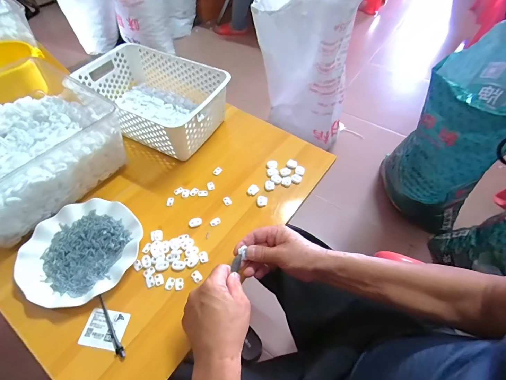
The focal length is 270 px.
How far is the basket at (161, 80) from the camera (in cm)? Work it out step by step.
Edge pixels: (70, 75), (222, 121)
True size ≈ 36.2 cm
Size in the image = sqrt((222 - 70)^2 + (121 - 75)^2) = 159 px
Distance from the camera = focal length * true size / size in the image = 270 * 36.2 / 159 = 61.5 cm
